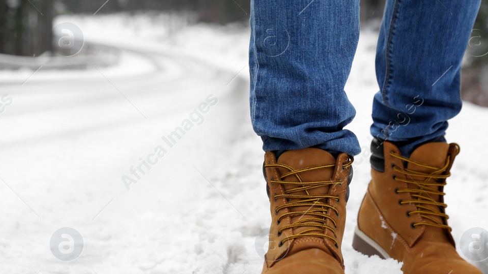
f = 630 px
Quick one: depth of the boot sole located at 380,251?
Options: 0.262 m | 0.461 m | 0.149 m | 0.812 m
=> 0.812 m
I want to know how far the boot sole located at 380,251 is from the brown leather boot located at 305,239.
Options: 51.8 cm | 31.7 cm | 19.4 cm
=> 19.4 cm
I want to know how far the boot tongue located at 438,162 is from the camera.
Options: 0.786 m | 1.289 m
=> 0.786 m
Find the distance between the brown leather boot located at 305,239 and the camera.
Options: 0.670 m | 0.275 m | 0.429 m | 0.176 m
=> 0.670 m
